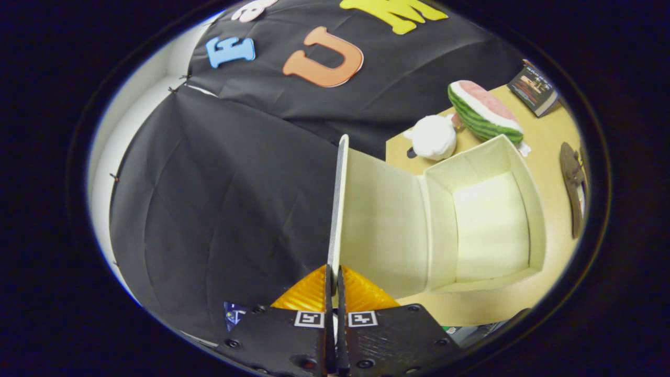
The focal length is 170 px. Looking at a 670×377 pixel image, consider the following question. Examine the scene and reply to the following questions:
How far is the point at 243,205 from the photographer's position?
0.68m

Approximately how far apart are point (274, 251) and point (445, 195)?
74.4 cm

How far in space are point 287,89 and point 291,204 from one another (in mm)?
641

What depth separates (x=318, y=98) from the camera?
0.67 metres

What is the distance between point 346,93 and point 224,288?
3.994 ft

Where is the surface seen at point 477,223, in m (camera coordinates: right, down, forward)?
(0.335, 0.091, 0.301)

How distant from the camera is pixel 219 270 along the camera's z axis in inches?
21.86

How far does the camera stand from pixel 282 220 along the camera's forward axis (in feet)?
2.47

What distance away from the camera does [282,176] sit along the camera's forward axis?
2.534ft

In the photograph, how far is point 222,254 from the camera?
0.58 metres

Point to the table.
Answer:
(549, 125)

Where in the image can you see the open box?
[529, 177]

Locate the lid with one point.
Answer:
[376,220]

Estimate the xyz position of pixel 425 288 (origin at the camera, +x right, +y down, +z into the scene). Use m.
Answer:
(0.156, 0.203, 0.228)

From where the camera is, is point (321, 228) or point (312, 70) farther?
point (321, 228)

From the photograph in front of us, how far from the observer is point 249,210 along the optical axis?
0.69 metres

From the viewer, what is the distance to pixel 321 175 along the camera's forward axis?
0.87 m

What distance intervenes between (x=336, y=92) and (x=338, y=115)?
0.15m

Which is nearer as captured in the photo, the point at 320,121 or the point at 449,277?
the point at 449,277

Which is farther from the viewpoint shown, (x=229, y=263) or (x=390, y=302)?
(x=229, y=263)
